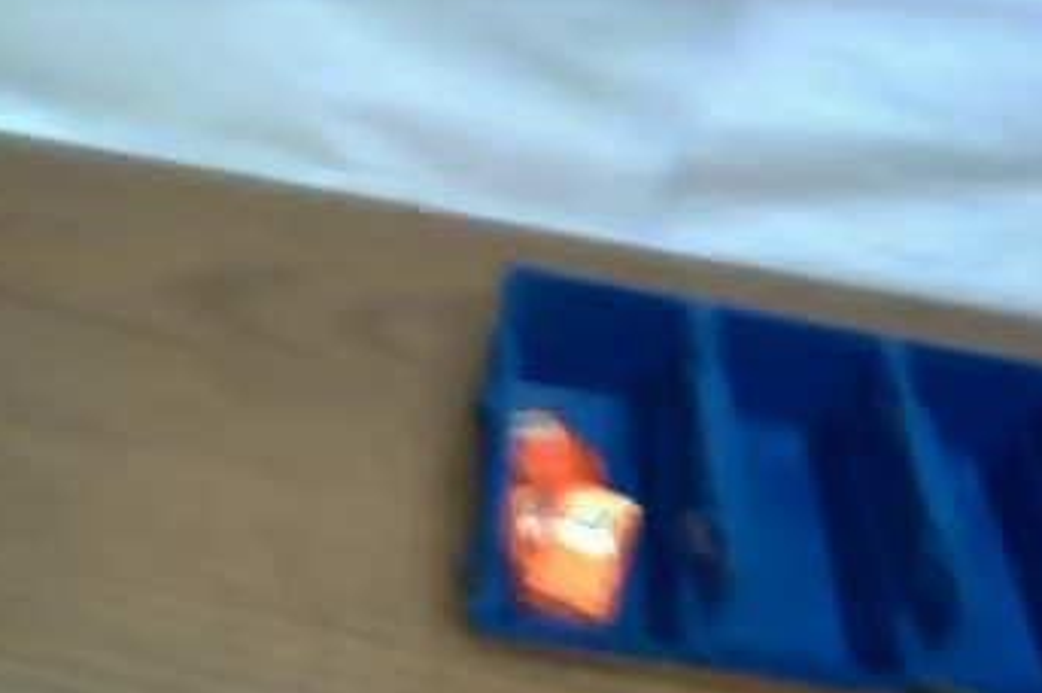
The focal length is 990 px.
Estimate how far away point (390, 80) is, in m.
0.54
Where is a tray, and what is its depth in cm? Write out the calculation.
Location: (894, 542)
Opposite edges: (806, 678), (864, 333)
Span in the image = sqrt((864 - 806)^2 + (678 - 333)^2) = 350 px
Real span: about 17.1 cm
Distance from the camera = focal length * real span / span in the image = 990 * 17.1 / 350 = 48.4 cm
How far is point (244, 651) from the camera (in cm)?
42.3
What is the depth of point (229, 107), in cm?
56.2
